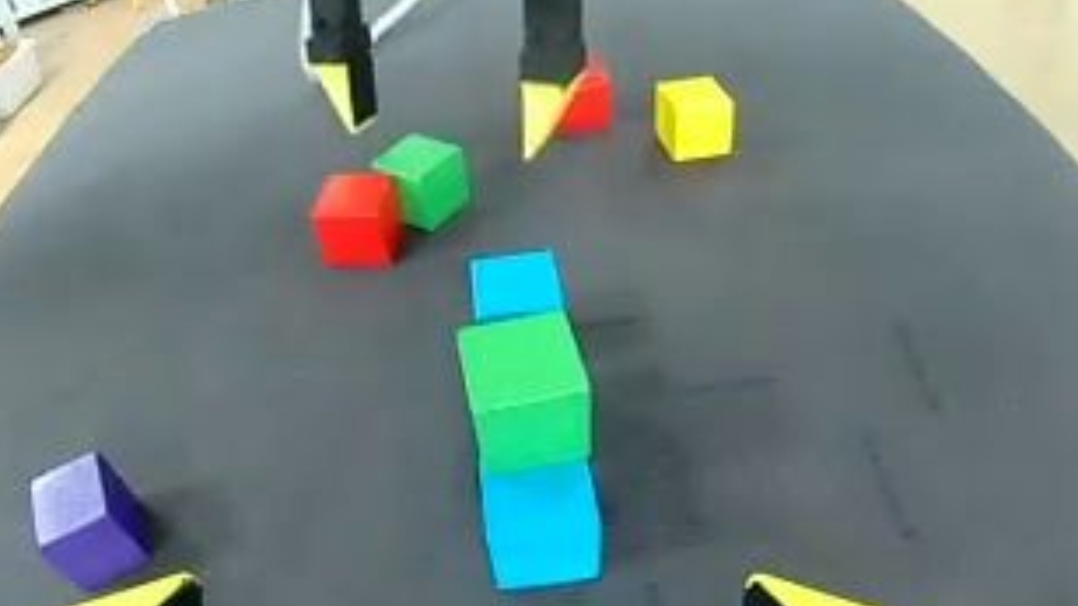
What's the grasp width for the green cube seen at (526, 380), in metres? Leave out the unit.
0.028
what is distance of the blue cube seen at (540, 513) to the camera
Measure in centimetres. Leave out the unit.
19.0
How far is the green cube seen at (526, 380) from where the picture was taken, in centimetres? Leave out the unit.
18.5
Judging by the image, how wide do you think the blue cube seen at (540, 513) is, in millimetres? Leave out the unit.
29
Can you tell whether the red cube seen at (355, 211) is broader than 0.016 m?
Yep
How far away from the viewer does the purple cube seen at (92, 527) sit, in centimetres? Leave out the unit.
20.1
